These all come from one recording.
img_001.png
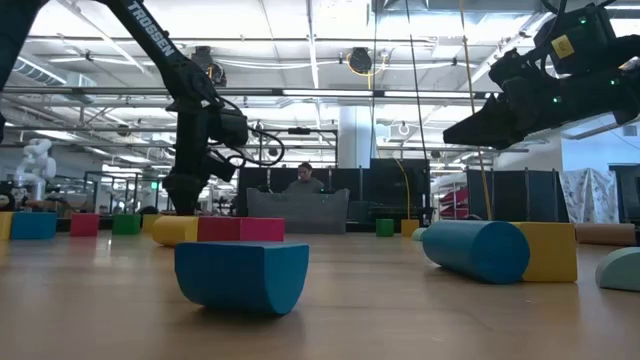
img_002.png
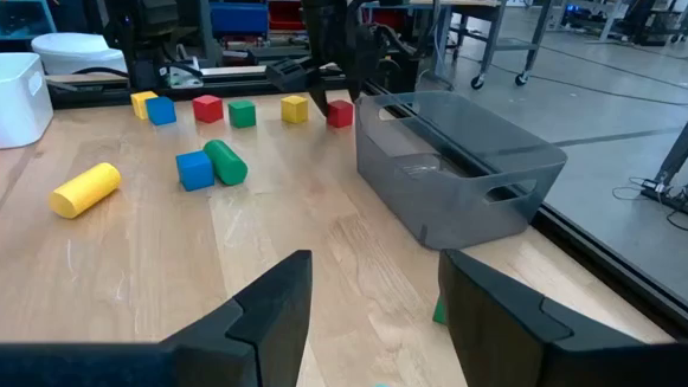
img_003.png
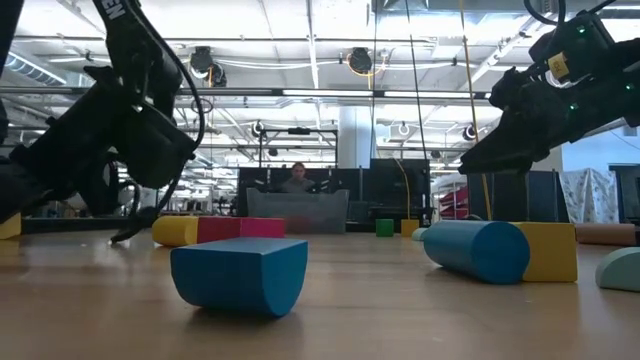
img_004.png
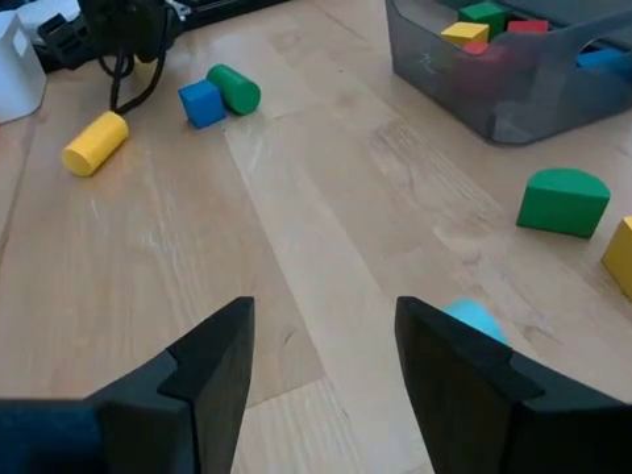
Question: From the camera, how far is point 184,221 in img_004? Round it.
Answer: 30 centimeters

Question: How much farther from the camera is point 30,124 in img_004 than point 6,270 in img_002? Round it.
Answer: 16 centimeters

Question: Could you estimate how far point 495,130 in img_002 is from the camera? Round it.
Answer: 43 centimeters

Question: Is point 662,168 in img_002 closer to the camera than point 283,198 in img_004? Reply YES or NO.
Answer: NO

